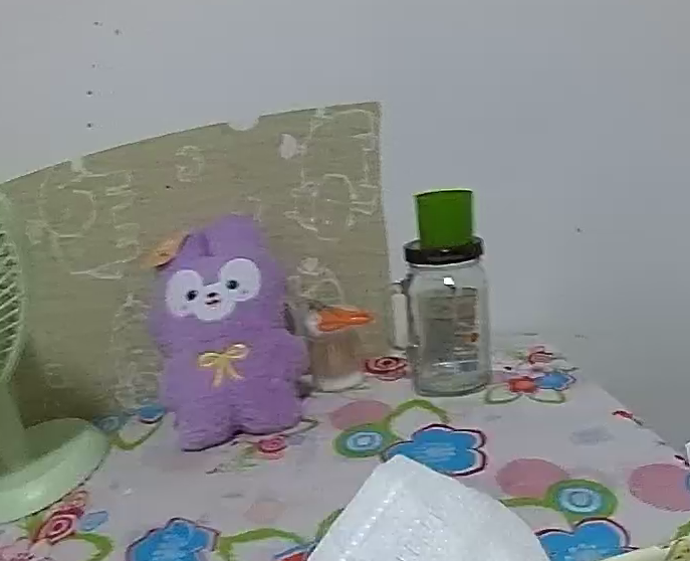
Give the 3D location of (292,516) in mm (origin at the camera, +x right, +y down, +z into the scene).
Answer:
(-41, 164, 418)

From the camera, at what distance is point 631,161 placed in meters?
0.69

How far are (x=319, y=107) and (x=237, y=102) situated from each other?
8.6 centimetres

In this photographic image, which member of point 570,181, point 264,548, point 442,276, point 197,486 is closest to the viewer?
point 264,548

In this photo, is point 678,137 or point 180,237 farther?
point 678,137

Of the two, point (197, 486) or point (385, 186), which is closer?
point (197, 486)

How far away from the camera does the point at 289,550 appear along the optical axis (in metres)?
0.38

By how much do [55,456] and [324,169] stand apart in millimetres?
391

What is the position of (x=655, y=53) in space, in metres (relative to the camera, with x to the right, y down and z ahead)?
(0.348, -0.303, 0.662)

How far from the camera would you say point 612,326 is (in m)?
0.73

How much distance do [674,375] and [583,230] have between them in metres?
0.26

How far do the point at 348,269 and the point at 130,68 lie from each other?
0.33 meters

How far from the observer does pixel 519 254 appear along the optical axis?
701 millimetres

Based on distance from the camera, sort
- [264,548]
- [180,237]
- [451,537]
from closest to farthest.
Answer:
1. [451,537]
2. [264,548]
3. [180,237]

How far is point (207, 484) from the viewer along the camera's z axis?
483 mm

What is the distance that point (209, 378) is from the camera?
541mm

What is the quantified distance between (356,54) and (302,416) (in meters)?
0.37

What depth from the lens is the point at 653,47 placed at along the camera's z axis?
0.66 metres

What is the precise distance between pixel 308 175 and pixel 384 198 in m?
0.09

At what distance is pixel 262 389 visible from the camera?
1.795 ft

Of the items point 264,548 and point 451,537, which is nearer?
point 451,537

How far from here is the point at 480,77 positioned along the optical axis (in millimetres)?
653

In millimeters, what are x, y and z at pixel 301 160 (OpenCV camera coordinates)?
(-49, -128, 651)
